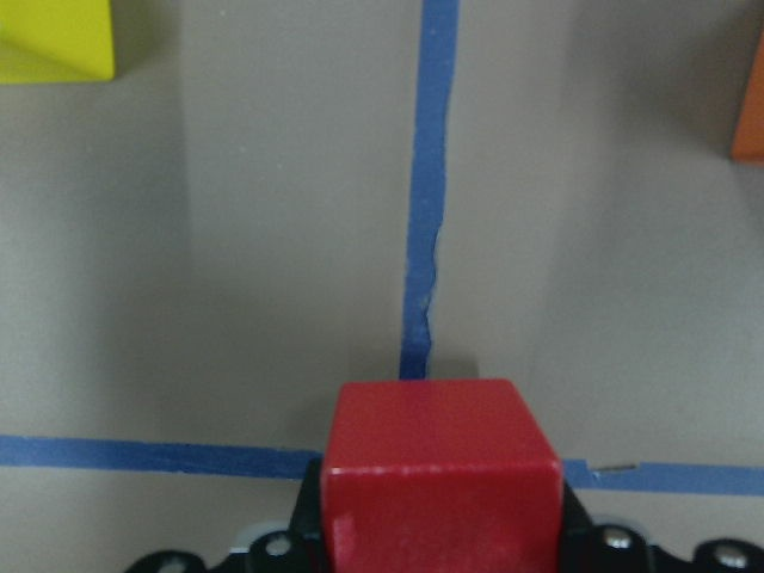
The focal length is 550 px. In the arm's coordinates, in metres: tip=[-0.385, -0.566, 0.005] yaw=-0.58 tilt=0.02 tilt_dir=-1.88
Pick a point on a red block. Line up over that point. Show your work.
Red block: pixel (442, 474)
Spot straight below the gripper: (428, 487)
Error right in the picture ≈ 0.001 m
Error up in the picture ≈ 0.024 m
Picture right, in the arm's axes = (cos(yaw), sin(yaw)) = (cos(-0.58), sin(-0.58)) = (0.836, -0.548)
Picture up, in the arm's axes = (-sin(yaw), cos(yaw)) = (0.548, 0.836)
Move = error right · picture right + error up · picture up = 0.001 · (0.836, -0.548) + 0.024 · (0.548, 0.836) = (0.014, 0.020) m
New position = tip + move = (-0.385, -0.566) + (0.014, 0.020) = (-0.371, -0.546) m
Length of the move = √(0.014² + 0.020²) = 0.024 m
Lined up before the move (within 0.02 m)? 0.024 ≥ 0.02, so no
